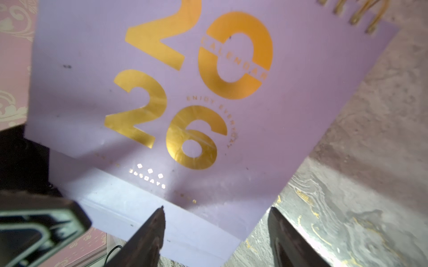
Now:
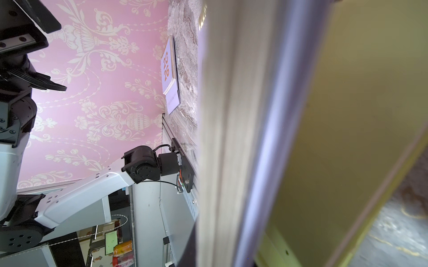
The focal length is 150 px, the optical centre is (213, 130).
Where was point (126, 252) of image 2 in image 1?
out of view
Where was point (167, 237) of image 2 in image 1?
out of view
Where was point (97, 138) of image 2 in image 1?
out of view
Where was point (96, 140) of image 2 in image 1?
out of view
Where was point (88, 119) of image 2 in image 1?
out of view
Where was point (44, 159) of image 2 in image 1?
out of view
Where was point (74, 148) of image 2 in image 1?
out of view
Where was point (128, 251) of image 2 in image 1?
out of view
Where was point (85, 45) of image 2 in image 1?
out of view
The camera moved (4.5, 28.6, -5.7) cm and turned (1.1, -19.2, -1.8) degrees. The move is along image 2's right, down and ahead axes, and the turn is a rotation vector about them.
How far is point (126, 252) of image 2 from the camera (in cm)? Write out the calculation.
Same point in image 1: out of view, so can't triangulate
Depth ~ 106.3 cm
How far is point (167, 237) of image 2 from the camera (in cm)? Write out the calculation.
Same point in image 1: out of view, so can't triangulate
Depth ~ 72.2 cm
